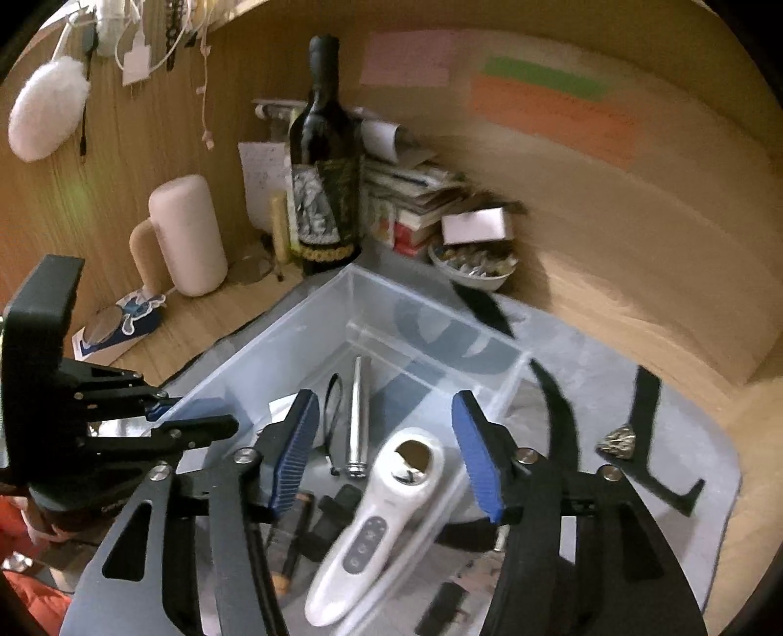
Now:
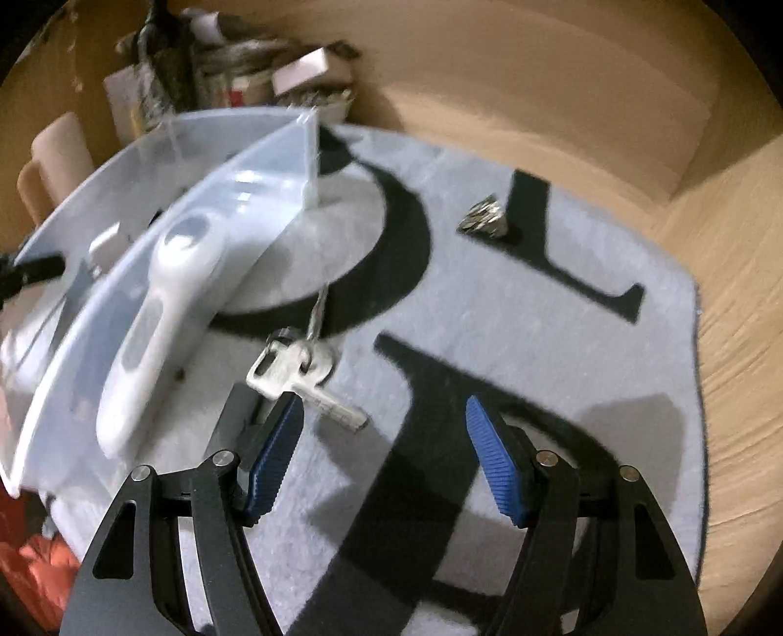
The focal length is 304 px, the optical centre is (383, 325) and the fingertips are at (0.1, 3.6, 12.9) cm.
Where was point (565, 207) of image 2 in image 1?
[669, 407]
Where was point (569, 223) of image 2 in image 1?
[668, 426]
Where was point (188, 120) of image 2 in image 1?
[375, 282]
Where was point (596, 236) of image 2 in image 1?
[684, 438]
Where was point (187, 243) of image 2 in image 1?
[410, 469]
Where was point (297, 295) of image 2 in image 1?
[486, 514]
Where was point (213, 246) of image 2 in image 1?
[435, 476]
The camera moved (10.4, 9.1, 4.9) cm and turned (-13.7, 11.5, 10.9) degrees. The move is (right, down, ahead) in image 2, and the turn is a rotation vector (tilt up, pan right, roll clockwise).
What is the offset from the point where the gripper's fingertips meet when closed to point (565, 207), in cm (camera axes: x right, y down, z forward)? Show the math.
Same point in image 1: (669, 407)
Lens distortion: too large to triangulate
Depth ~ 23.8 cm
Right of the camera ~ 17.7 cm
Down from the camera ~ -11.4 cm
Offset = (right, down, depth) - fingertips = (17.7, -11.4, 23.8) - (0.1, 3.6, 12.9) = (17.6, -15.0, 10.9) cm
Would closing now pinch that exact spot? no
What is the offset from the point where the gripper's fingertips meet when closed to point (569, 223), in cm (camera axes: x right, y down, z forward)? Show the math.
Same point in image 1: (668, 426)
Lens distortion: too large to triangulate
Depth ~ 22.7 cm
Right of the camera ~ 17.0 cm
Down from the camera ~ -9.3 cm
Offset = (right, down, depth) - fingertips = (17.0, -9.3, 22.7) - (0.1, 3.6, 12.9) = (16.9, -12.9, 9.8) cm
Would closing now pinch that exact spot? no
